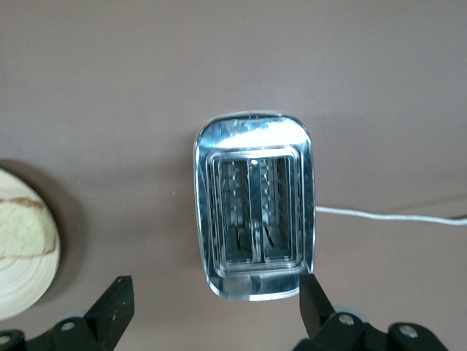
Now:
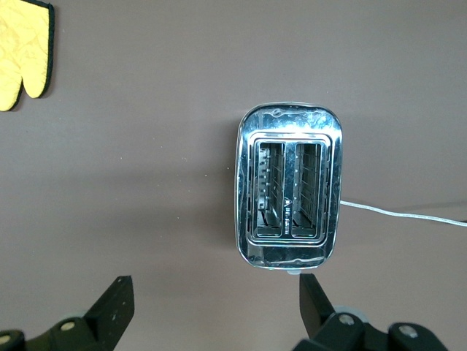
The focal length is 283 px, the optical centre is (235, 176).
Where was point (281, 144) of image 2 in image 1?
[243, 160]
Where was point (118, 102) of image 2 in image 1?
[68, 121]
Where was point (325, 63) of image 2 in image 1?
[293, 60]
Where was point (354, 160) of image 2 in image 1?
[333, 163]
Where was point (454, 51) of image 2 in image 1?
[430, 36]
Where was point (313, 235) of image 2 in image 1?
[289, 257]
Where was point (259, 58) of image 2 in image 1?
[219, 60]
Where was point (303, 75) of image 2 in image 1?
[269, 75]
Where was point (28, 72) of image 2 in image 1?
out of view
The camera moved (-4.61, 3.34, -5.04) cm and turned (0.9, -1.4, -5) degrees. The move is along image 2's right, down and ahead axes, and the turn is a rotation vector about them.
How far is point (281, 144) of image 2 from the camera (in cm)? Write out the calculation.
In image 1: (243, 160)
Lens distortion: small
Corrected for the turn = (243, 160) rotated by (-0.9, 1.4, 5) degrees = (251, 165)
Disparity in x = 251 - 281 = -30 px
Pixels from centre = 251 - 235 = 16 px
Depth = (focal length · move right - pixels from centre · move ahead) / disparity = (283 · (-4.61) - 16 · (-5.04)) / (-30) = (-1304.63 - (-80.64)) / (-30) = -1223.99 / (-30) = 40.8 cm
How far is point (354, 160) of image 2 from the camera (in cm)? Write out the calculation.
In image 1: (333, 163)
Lens distortion: small
Corrected for the turn = (333, 163) rotated by (-0.9, 1.4, 5) degrees = (341, 176)
Disparity in y = 176 - 160 = 16 px
Pixels from centre = 176 - 176 = 0 px
Depth = (focal length · move down - pixels from centre · move ahead) / disparity = (283 · 3.34 - 0 · (-5.04)) / 16 = (945.22 - 0) / 16 = 945.22 / 16 = 59.1 cm
